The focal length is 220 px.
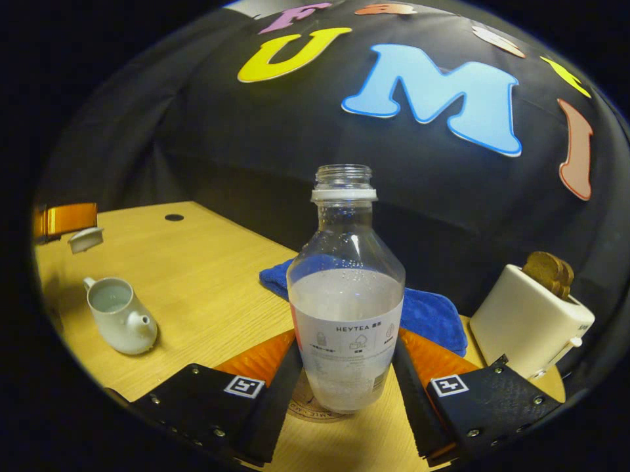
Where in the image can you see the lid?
(85, 239)

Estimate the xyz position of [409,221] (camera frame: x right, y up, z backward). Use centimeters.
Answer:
(16.4, 2.9, -33.7)

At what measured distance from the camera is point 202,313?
0.765 feet

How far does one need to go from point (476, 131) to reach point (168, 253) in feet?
2.072

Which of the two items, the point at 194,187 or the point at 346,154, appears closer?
the point at 346,154

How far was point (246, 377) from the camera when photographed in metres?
0.074

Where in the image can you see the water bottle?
(345, 288)

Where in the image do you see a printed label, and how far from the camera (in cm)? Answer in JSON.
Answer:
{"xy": [348, 341], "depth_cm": 7.9}

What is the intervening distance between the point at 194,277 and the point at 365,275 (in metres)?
0.319

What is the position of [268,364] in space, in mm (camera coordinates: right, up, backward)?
(-27, -75, -88)

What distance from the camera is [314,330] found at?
84 mm

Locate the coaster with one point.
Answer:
(312, 405)

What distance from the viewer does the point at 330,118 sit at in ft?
1.149

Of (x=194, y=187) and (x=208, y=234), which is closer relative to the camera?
(x=208, y=234)

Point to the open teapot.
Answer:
(120,322)

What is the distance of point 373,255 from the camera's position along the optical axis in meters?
0.089

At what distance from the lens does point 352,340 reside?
79mm

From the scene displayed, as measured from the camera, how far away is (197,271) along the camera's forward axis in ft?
1.047

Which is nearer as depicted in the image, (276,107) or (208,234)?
(276,107)

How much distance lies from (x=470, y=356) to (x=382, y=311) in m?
0.309

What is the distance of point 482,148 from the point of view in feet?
0.796

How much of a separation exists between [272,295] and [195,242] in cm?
24.8
